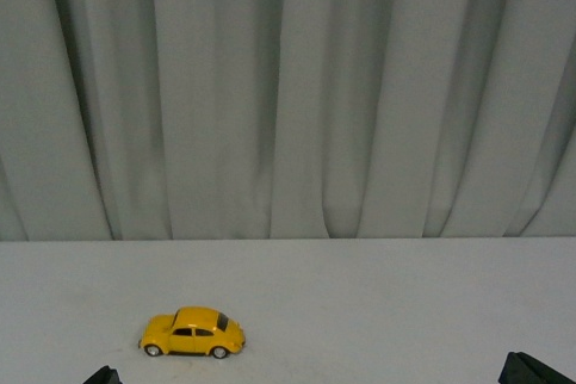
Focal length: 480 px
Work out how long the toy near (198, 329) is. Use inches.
Estimated 4.0 in.
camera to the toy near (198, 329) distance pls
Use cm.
The toy near (198, 329) sits about 46.6 cm away.
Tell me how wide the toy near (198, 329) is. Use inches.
I'd put it at 1.9 in.
